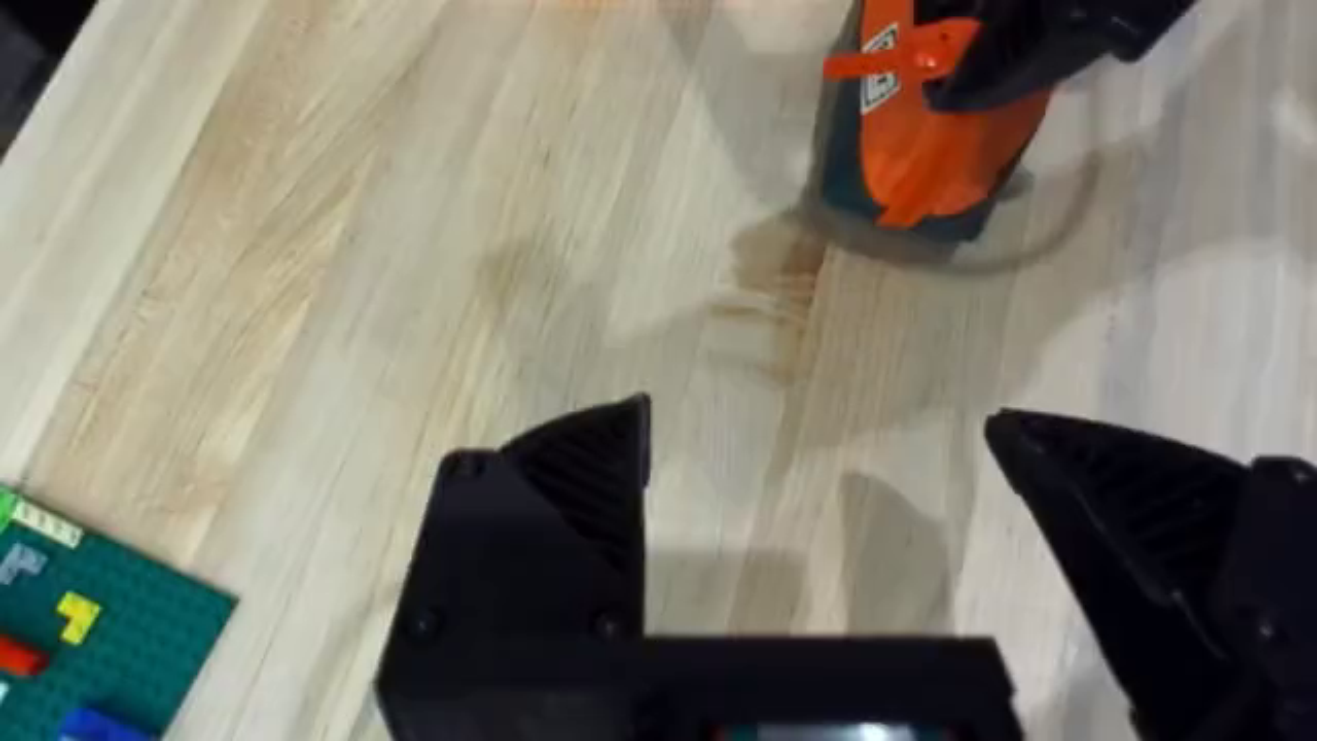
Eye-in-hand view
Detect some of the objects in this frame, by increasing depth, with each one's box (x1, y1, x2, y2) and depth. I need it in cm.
- lime green toy brick: [0, 488, 235, 741]; 31.2 cm
- yellow toy brick: [58, 591, 101, 646]; 31.4 cm

